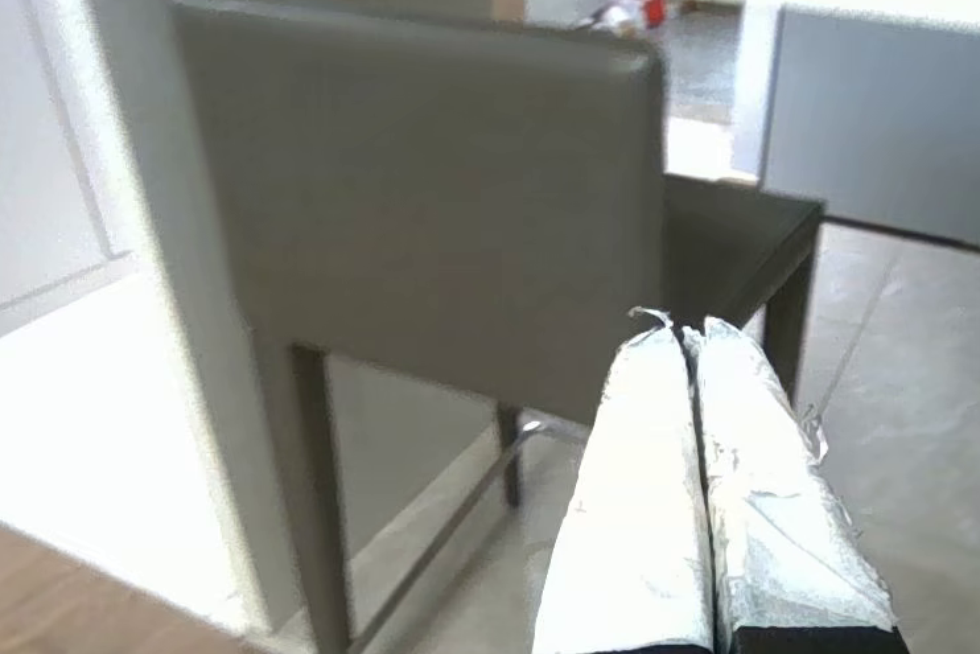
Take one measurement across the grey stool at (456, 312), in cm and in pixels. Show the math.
Physical span ≈ 53.1 cm
Opposite edges: (257, 357), (816, 232)
Span in pixels = √((816 - 257)² + (357 - 232)²) = 573 px
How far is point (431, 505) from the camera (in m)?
1.341
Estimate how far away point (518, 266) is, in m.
0.551
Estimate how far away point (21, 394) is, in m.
1.557
